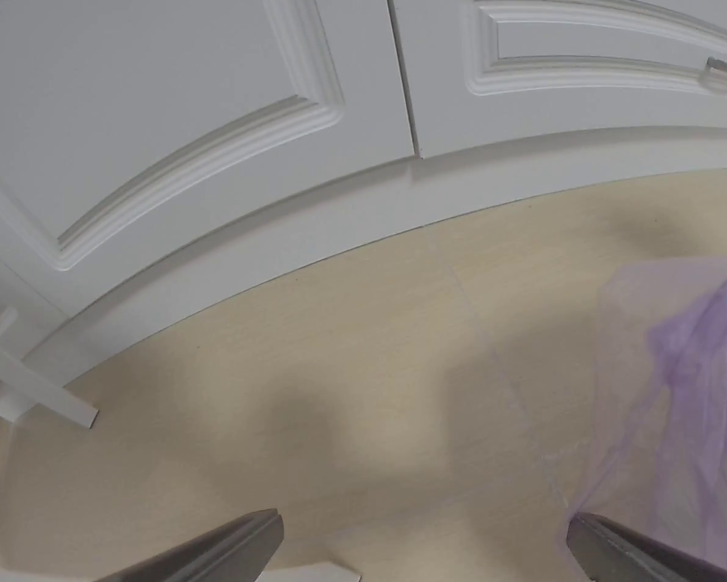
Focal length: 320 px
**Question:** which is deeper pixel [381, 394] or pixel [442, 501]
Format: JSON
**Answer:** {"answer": "pixel [381, 394]"}

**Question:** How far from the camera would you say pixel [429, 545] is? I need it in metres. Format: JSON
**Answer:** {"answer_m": 0.150}

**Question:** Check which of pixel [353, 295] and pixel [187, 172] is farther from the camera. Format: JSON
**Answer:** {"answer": "pixel [353, 295]"}

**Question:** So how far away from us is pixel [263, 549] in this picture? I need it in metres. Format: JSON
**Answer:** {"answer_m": 0.074}

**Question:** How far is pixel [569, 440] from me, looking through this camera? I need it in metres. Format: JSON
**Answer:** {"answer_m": 0.165}

